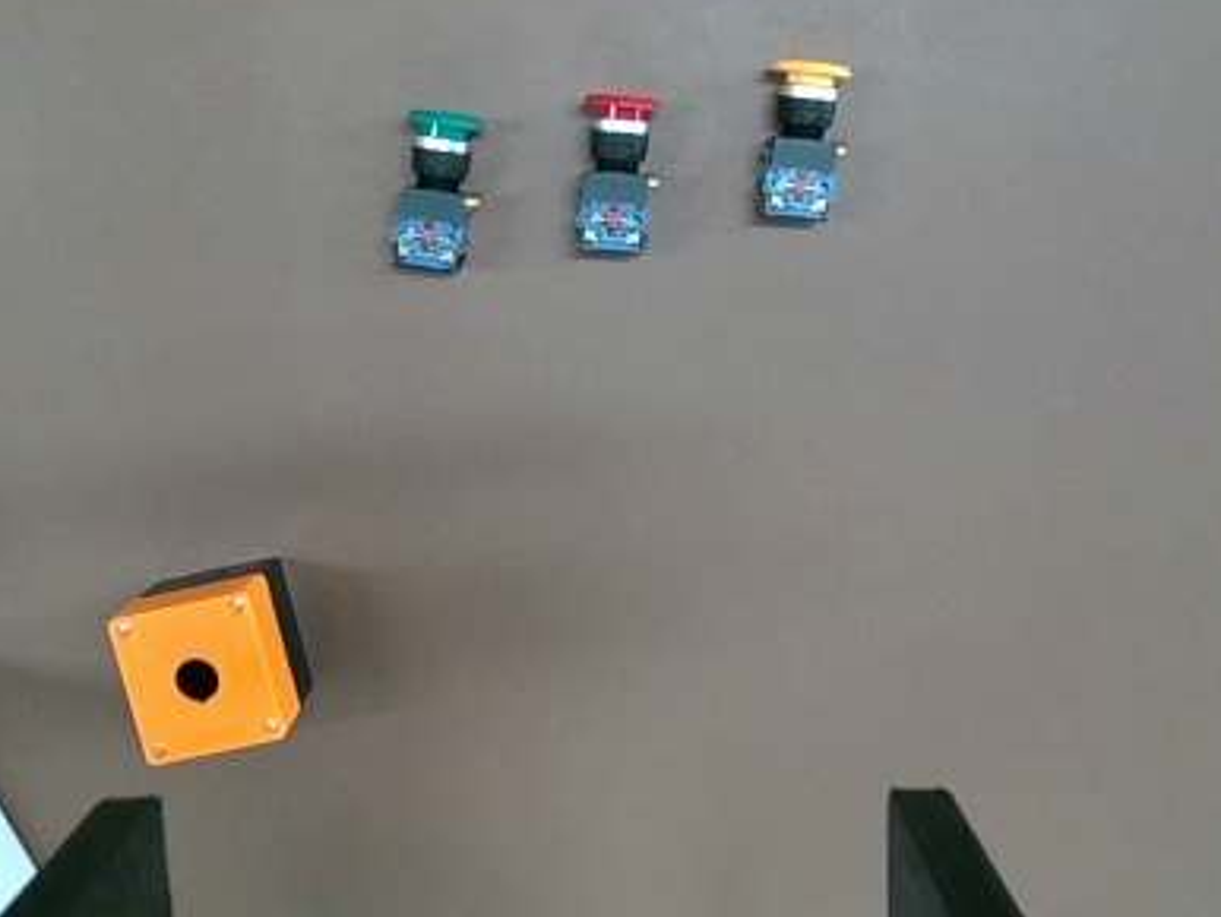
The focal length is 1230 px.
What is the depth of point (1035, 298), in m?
0.641
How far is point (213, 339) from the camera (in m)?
0.641
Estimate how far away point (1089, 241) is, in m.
0.637
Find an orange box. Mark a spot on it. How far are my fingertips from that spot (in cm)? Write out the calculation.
Where the fingertips would meet: at (527, 814), depth ≈ 16.4 cm
Orange box: at (210, 649), depth ≈ 59.9 cm
Ahead = object depth - fingertip depth = 59.9 - 16.4 = 43.5 cm
Right of the fingertips ≈ -18.4 cm
Down from the fingertips ≈ 7.8 cm
Straight-line distance = √(ahead² + right² + down²) = √(43.5² + (-18.4)² + 7.8²) = 47.9 cm
